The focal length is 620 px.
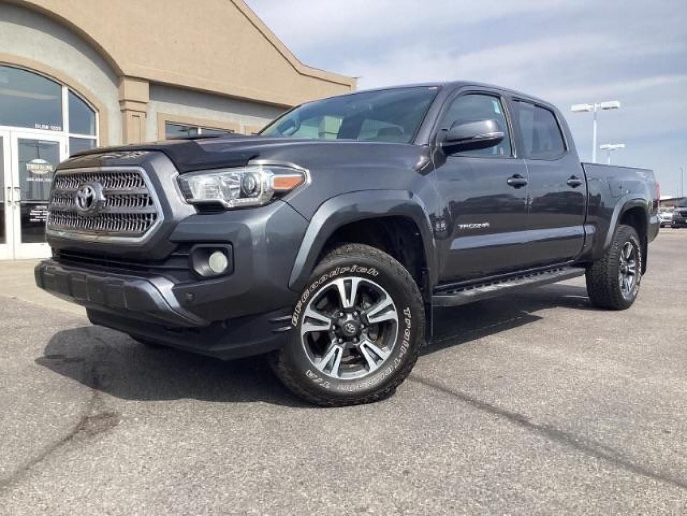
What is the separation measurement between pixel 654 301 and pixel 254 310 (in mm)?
5646

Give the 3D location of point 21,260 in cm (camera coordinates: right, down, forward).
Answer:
(-555, 5, 1062)

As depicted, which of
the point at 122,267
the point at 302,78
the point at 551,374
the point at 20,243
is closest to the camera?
the point at 122,267

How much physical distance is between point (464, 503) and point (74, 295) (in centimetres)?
218

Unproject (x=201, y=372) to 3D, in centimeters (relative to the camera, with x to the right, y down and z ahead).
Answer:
(-89, 71, 384)

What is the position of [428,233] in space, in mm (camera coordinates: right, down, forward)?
(507, -146, 3670)

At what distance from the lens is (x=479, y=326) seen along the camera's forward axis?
538 cm

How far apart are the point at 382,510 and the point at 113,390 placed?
194 cm

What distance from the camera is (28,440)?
280cm

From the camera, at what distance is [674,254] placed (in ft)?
45.9

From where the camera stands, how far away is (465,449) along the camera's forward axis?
2.77m

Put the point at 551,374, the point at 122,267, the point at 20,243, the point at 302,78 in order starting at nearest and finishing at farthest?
the point at 122,267
the point at 551,374
the point at 20,243
the point at 302,78

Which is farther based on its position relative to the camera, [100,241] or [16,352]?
[16,352]

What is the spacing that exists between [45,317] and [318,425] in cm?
367

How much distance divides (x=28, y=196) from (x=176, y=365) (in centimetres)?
839

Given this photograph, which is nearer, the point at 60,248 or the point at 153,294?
the point at 153,294

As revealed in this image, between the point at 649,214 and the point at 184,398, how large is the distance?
551 cm

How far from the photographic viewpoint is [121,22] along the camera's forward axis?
453 inches

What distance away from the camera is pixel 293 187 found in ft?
9.80

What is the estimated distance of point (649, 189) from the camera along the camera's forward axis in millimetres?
6711

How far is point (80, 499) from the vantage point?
2279 millimetres

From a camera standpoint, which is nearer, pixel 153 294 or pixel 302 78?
pixel 153 294

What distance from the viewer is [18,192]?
10703 millimetres
